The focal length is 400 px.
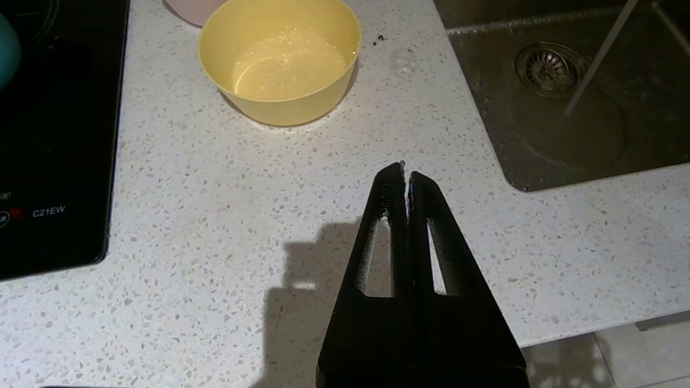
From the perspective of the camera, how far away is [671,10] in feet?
2.12

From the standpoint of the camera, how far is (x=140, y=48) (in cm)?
35.4

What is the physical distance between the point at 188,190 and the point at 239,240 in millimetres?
57

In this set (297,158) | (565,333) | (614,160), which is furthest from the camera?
(614,160)

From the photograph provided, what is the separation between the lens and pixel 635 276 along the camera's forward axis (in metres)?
0.26

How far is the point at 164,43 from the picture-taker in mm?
355

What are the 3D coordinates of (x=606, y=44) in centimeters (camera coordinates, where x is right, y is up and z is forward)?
(41.3, 23.7, 60.5)

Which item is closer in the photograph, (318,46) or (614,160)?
(318,46)

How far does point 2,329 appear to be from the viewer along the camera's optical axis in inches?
10.16

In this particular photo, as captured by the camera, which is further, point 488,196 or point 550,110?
point 550,110

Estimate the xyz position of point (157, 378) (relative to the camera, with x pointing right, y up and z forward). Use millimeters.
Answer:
(-113, -111, 240)

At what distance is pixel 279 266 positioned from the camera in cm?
26.7

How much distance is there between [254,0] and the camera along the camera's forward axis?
0.32 m

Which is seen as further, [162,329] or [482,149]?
[482,149]

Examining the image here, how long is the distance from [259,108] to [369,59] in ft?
0.39

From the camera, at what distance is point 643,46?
0.63 meters

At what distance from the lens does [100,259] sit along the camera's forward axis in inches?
10.72

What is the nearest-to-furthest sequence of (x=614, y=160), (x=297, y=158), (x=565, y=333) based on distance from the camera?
(x=565, y=333) → (x=297, y=158) → (x=614, y=160)

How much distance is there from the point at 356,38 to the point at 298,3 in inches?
2.55

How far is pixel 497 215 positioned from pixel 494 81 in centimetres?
39.7

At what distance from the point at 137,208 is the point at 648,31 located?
80.4 centimetres

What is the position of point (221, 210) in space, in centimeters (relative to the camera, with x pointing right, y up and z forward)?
(-8.8, -1.3, 28.6)

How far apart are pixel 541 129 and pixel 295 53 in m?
0.40
